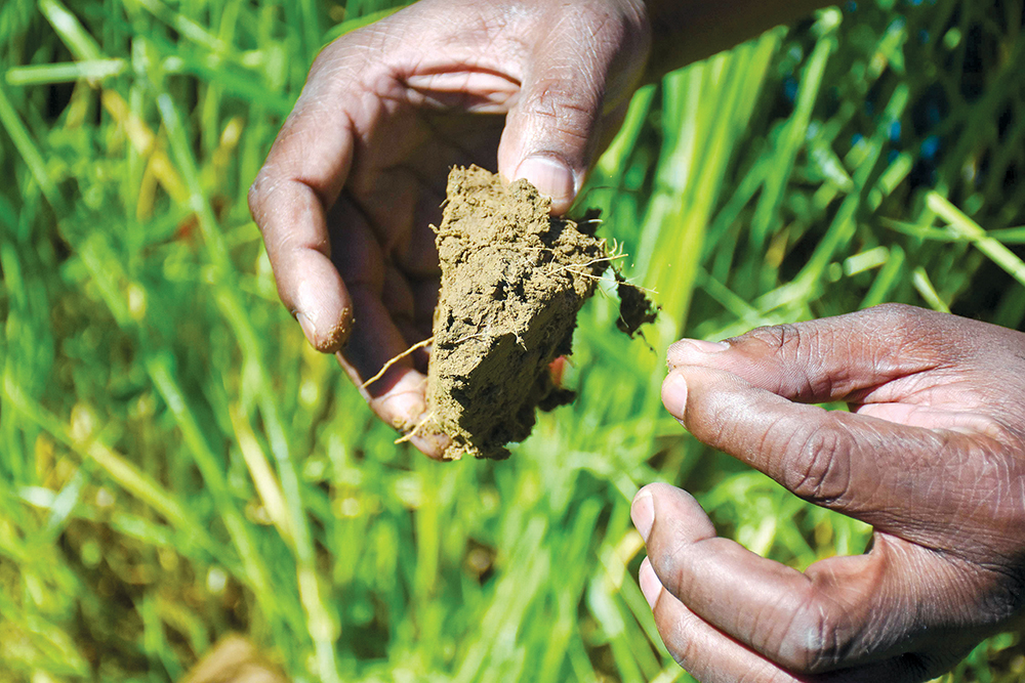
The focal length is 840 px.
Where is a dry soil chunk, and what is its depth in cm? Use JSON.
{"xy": [503, 309], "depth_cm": 19.2}
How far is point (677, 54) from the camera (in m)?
0.262
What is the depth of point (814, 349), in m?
0.192
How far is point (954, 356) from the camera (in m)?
0.197
